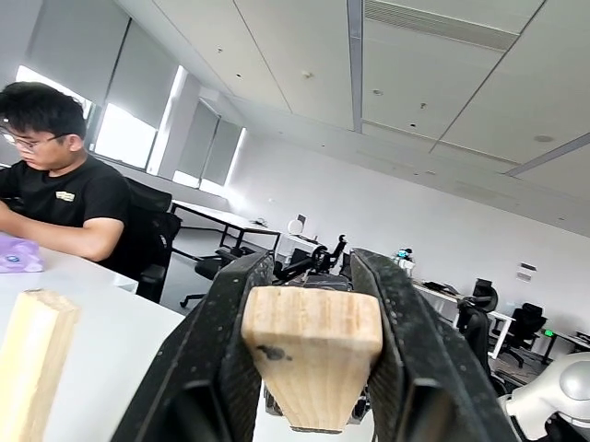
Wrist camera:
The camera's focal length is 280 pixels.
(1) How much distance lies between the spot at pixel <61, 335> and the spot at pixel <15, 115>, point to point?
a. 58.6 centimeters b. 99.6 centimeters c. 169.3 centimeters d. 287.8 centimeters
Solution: b.
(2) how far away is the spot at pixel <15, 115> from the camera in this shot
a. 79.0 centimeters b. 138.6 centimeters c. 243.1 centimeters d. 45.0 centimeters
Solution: a.
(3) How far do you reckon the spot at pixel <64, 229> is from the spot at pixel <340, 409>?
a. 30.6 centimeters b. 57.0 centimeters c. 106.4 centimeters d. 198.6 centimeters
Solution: c.
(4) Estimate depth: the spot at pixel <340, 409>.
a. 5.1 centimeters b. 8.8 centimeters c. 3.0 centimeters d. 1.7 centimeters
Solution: b.
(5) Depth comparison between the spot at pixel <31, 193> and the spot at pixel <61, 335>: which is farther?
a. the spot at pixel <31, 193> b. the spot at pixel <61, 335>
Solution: a.
